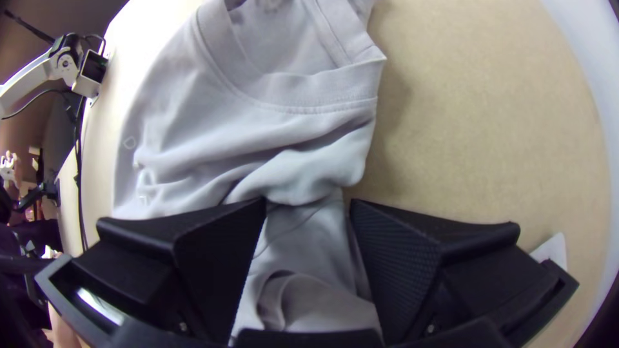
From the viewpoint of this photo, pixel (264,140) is 10.2cm away.
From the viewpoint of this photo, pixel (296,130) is 10.2cm away.
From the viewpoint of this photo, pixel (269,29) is 12.7cm away.
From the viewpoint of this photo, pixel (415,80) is 12.5cm away.
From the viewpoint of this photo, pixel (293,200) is 10.0cm away.
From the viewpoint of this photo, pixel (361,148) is 10.0cm away.
